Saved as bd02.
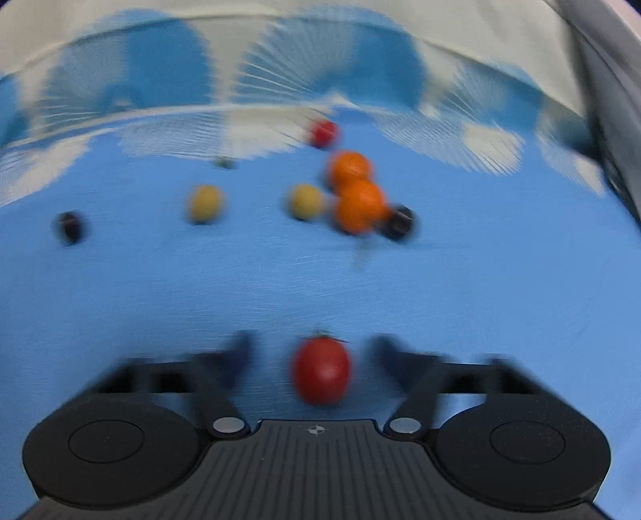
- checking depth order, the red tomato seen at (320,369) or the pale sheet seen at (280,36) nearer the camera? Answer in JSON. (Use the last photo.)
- {"result": "red tomato"}
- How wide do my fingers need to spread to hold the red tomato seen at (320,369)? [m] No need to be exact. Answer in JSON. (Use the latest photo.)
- {"result_m": 0.03}
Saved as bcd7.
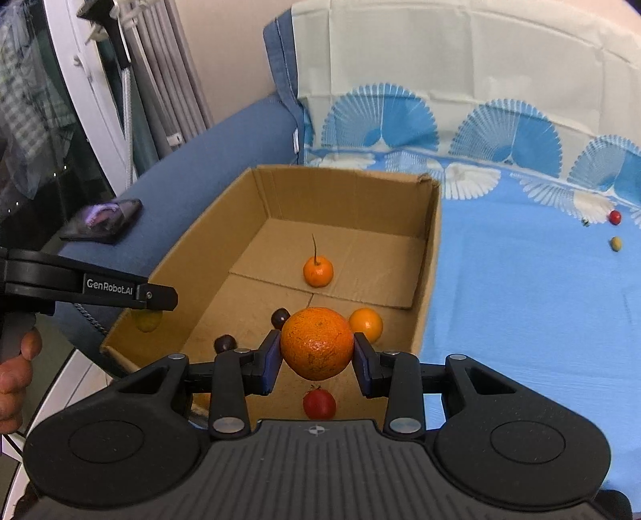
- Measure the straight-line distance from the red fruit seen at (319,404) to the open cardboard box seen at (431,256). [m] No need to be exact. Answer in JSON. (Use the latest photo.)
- {"result_m": 0.17}
